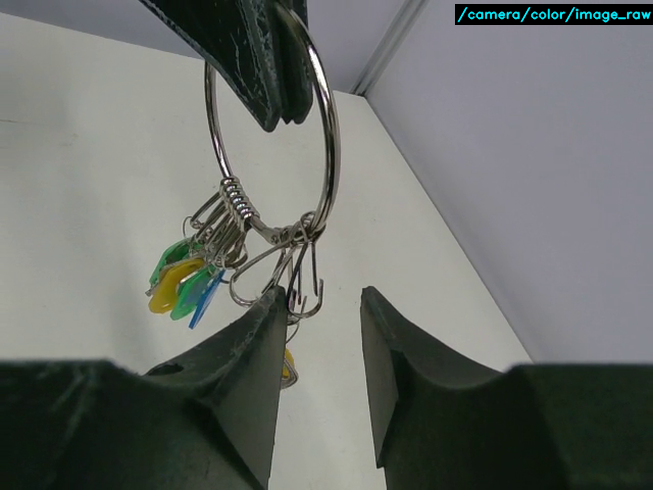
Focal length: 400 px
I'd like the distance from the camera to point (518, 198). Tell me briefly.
From the viewpoint of this photo, point (518, 198) is 26 in away.

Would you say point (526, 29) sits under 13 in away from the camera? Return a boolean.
False

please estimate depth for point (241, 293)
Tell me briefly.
In this image, the depth of point (241, 293) is roughly 17 in.

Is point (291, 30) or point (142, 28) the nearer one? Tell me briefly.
Comparing point (291, 30) and point (142, 28), the smaller distance from the camera belongs to point (291, 30).

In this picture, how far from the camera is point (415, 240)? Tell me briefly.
The camera is separated from point (415, 240) by 26 in.

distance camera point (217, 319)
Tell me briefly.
Point (217, 319) sits 16 in from the camera.

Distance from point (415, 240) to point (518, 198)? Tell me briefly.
As the crow flies, point (518, 198) to point (415, 240) is 7 in.

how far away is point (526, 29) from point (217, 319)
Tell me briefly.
The 3D distance between point (217, 319) and point (526, 29) comes to 26 in.

